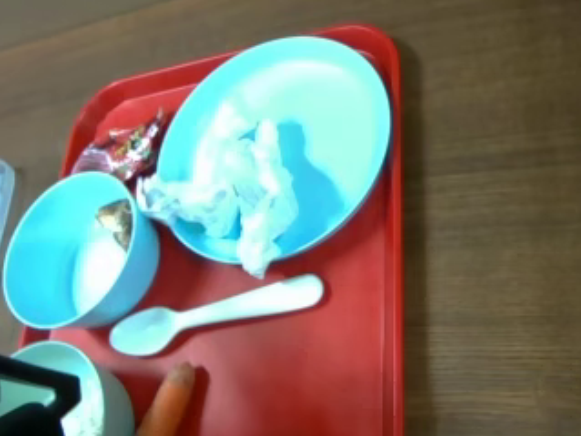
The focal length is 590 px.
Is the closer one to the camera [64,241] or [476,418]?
[476,418]

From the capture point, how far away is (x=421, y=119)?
0.407 m

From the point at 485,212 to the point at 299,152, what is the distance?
14.4cm

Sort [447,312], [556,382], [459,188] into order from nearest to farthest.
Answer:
1. [556,382]
2. [447,312]
3. [459,188]

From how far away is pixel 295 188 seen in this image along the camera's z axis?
16.69 inches

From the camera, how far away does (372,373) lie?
1.145 feet

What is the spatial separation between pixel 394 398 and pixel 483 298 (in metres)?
0.078

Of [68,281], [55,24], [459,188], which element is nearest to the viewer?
[459,188]

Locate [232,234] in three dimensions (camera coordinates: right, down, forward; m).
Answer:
(-0.040, 0.012, 0.421)

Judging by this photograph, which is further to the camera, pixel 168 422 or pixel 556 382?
pixel 168 422

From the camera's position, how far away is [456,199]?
14.64 inches

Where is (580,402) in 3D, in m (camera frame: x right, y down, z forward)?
(0.152, 0.096, 0.296)

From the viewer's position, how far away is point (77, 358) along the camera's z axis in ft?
1.323

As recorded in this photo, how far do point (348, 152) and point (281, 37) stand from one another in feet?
0.475

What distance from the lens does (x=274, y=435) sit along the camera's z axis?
360 mm

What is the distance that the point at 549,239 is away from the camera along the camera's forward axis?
0.336 metres

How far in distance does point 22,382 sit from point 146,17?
40.0cm

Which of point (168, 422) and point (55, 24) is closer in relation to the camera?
point (168, 422)

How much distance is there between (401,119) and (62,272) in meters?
0.288

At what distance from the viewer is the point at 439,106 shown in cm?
40.5

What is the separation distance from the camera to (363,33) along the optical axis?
441 millimetres

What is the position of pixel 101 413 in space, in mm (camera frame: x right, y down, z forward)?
(-119, 123, 382)

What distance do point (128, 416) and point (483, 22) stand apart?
367 millimetres
